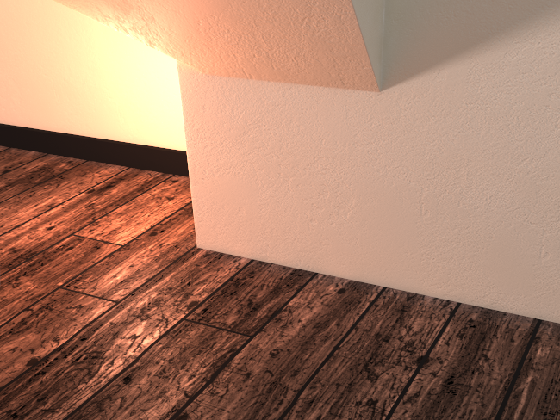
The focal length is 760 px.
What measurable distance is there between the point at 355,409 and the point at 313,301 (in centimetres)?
47

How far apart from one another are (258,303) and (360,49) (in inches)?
28.7

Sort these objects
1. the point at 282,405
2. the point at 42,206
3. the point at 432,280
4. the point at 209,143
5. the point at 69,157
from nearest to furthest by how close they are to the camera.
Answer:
the point at 282,405 → the point at 432,280 → the point at 209,143 → the point at 42,206 → the point at 69,157

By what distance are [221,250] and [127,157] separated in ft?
2.94

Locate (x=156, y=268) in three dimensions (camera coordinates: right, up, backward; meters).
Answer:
(-0.37, -0.17, -2.28)

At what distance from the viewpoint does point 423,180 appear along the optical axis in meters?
1.94

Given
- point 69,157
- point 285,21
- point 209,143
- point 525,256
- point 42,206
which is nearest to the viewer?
point 285,21

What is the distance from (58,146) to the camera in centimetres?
323

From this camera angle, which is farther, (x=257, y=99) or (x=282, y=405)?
(x=257, y=99)

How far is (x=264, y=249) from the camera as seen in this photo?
89.7 inches

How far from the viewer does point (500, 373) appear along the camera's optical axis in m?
1.75

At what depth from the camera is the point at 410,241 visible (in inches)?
80.0

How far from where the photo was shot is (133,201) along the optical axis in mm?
2761

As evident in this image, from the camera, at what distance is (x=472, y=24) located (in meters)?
1.73

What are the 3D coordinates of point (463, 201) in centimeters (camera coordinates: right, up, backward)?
(46, 2, -191)

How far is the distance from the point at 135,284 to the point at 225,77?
2.10 feet

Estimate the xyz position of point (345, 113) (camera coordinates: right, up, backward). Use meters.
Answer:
(0.17, 0.24, -1.96)

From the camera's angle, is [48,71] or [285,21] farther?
[48,71]

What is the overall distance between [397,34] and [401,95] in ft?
0.47

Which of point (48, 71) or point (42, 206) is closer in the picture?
point (42, 206)

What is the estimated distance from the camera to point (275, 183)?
2.15 meters

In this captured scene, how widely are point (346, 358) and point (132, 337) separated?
55cm

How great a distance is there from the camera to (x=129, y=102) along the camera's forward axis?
9.79 ft
